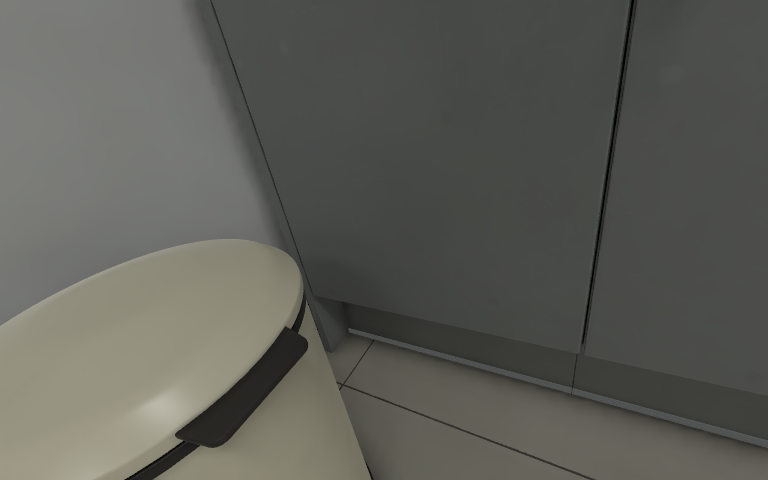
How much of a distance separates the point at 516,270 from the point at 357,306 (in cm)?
36.6

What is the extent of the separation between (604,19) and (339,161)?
29.1 cm

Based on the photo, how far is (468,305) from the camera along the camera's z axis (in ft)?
1.419

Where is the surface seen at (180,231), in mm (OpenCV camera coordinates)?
(-286, -12, 451)

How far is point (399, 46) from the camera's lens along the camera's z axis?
315 millimetres

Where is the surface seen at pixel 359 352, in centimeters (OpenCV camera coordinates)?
(-5.0, 23.0, 65.6)

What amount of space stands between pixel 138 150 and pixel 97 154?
0.042 m

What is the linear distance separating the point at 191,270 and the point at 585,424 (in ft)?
1.777

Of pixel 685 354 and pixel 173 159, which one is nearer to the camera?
pixel 685 354

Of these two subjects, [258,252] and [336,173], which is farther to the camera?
[336,173]

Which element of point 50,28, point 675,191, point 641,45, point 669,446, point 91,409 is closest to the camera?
point 91,409

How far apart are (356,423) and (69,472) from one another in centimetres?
44.0

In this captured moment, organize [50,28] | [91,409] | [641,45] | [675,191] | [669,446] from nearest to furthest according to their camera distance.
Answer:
[91,409]
[641,45]
[675,191]
[50,28]
[669,446]

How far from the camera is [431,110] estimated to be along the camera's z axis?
330mm

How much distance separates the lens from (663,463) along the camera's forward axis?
40.4 centimetres

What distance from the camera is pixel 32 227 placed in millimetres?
326

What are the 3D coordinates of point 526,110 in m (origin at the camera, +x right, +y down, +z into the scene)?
(0.129, -0.117, 0.290)

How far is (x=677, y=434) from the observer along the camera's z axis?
16.89 inches

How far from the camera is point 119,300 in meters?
0.214

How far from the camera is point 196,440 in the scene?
0.151m

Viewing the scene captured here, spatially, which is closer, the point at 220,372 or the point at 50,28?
the point at 220,372

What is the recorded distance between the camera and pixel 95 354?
6.94 inches

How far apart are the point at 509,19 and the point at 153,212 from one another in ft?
1.499
